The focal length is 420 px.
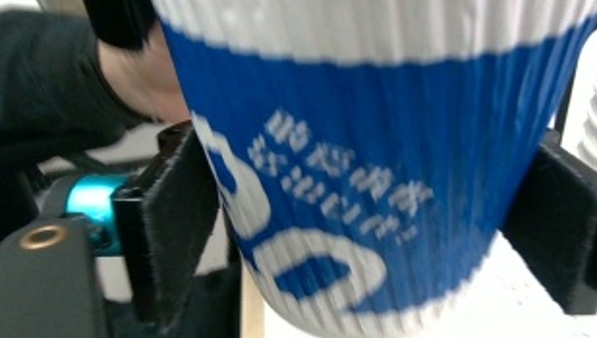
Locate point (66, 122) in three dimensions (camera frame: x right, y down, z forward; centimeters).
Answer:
(-16.5, -3.3, 30.7)

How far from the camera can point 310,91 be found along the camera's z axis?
0.067m

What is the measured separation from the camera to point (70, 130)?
321mm

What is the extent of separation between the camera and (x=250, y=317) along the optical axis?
0.817 ft

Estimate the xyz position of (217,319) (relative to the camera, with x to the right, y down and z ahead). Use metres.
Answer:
(-0.059, 0.111, 0.312)

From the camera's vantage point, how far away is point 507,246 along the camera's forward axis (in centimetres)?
25.9

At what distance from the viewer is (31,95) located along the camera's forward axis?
294 mm

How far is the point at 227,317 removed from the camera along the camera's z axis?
31.2 centimetres

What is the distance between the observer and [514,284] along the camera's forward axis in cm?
23.6

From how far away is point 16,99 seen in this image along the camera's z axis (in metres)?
0.300

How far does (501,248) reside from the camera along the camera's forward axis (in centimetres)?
25.9

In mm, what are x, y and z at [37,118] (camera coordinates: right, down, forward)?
(-186, -36, 308)
